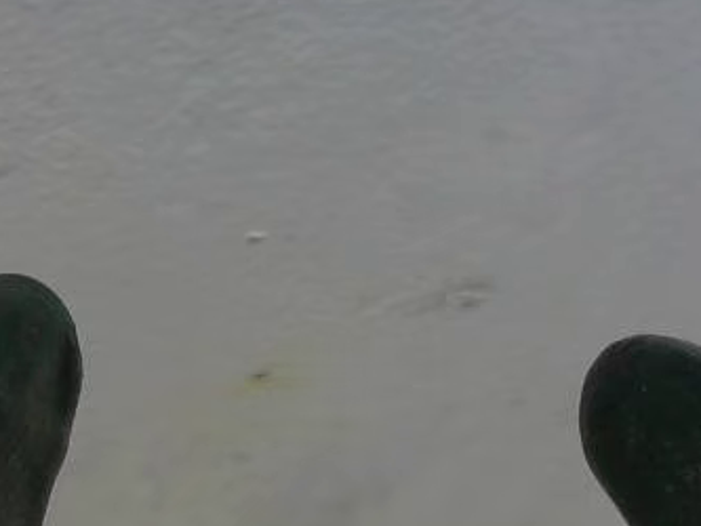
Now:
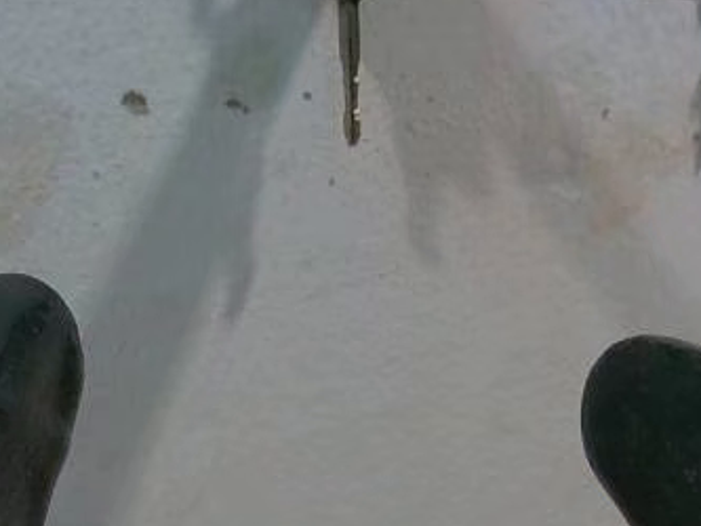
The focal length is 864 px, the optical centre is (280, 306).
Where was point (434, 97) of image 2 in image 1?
out of view
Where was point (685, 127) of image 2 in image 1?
out of view
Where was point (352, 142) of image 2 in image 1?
out of view
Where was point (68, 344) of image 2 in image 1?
on the gripper
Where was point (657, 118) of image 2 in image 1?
out of view
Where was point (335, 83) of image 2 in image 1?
out of view
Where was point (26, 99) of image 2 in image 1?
out of view
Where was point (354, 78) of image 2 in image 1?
out of view
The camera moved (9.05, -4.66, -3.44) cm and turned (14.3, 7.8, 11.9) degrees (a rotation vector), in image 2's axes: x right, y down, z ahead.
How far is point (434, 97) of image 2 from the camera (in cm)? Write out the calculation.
Match in image 1: out of view, so can't triangulate
Estimated depth ~ 29.9 cm
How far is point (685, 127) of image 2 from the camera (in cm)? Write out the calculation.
Match in image 1: out of view, so can't triangulate
Estimated depth ~ 36.9 cm
